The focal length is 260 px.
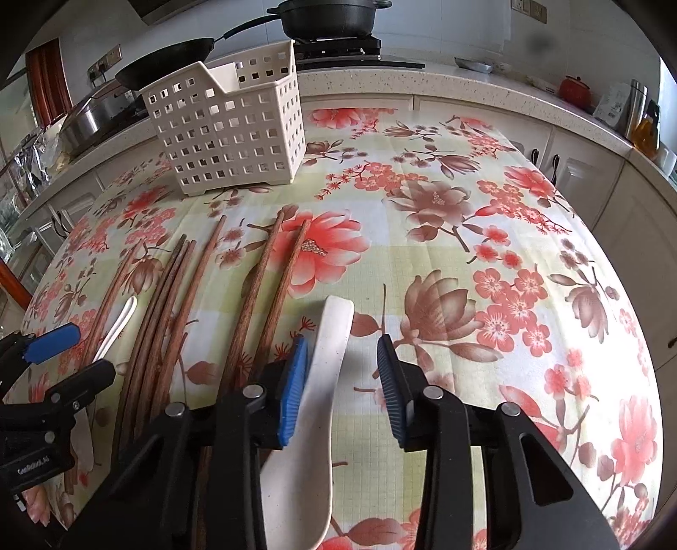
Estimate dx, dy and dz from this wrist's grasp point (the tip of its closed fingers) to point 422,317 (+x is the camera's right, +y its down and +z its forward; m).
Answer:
(0.047, -0.014, 0.019)

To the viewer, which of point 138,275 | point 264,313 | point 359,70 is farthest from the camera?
point 359,70

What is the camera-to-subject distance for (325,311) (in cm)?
14.4

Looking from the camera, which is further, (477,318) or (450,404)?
(477,318)

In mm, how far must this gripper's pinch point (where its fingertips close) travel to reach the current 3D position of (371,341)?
20

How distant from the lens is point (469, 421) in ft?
0.225

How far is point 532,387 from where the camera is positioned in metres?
0.111

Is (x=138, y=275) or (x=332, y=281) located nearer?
(x=332, y=281)

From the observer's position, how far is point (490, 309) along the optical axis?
147 millimetres

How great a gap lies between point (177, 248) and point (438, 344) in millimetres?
221

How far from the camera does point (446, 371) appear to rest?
0.414ft

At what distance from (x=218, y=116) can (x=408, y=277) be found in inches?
8.59

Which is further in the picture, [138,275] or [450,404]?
[138,275]

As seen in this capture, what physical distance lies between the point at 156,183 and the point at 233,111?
0.772 feet

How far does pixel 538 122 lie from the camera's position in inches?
12.21

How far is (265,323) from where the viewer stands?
14.9 centimetres

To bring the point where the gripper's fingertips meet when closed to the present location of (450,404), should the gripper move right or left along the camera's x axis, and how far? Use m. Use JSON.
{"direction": "right", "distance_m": 0.033}

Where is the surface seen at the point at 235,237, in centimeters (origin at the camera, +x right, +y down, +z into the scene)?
(-8.8, -3.6, 20.6)

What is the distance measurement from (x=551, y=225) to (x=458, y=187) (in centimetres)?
10.8

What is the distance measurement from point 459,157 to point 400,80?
15.0 cm

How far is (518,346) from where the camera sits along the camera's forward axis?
0.128 metres

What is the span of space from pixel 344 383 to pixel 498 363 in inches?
3.49

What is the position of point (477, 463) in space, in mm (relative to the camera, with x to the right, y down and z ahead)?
(68, 91, 92)

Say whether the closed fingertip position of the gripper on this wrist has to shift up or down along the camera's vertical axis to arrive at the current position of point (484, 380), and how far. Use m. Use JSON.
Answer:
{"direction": "down", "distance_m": 0.018}

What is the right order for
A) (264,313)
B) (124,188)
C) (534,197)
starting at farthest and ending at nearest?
(124,188) > (534,197) > (264,313)

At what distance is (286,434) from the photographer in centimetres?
6.8

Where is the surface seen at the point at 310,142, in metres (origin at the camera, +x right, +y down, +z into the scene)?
(-0.041, -0.189, 0.323)
